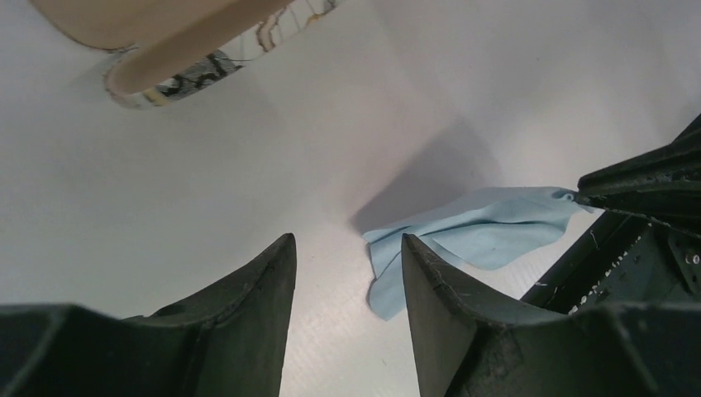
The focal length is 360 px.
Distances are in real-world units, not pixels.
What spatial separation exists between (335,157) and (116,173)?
0.379ft

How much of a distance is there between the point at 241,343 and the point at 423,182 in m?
0.183

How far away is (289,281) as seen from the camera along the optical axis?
127 mm

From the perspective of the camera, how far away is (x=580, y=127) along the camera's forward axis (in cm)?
28.8

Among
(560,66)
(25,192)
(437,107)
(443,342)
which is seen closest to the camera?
(443,342)

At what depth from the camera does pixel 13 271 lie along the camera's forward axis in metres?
0.163

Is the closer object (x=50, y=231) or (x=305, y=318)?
(x=50, y=231)

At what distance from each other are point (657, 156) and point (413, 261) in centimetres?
11.5

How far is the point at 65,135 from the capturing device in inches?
6.72

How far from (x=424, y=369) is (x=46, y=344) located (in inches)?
3.63

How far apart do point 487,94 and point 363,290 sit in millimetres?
164

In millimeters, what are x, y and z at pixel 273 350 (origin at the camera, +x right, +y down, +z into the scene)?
(-23, 43, 102)

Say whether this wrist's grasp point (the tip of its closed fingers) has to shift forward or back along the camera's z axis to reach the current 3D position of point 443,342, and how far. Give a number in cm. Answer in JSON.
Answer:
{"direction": "back", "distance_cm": 6.9}

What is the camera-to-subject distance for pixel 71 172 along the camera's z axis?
0.562 ft

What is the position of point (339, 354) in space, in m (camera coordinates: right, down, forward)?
(-0.009, 0.093, 0.217)

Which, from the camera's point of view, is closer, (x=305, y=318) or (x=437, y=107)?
(x=305, y=318)

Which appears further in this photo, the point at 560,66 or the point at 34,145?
the point at 560,66

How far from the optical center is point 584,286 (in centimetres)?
28.9

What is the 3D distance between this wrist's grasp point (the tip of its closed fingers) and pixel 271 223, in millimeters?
70

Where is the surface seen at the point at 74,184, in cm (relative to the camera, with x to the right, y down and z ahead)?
(-13.6, -0.9, 17.2)

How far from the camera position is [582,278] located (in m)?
0.294

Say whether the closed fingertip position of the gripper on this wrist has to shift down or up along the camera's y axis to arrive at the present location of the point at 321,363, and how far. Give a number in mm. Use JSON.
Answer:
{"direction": "down", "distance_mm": 80}

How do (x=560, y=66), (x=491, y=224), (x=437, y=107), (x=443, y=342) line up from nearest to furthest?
(x=443, y=342), (x=491, y=224), (x=437, y=107), (x=560, y=66)

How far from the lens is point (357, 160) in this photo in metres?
0.222

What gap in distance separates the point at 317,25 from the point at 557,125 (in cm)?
20.0

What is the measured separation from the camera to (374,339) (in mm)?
225

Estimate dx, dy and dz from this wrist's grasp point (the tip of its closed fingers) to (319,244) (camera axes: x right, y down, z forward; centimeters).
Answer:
(-1.8, 0.8, 6.4)
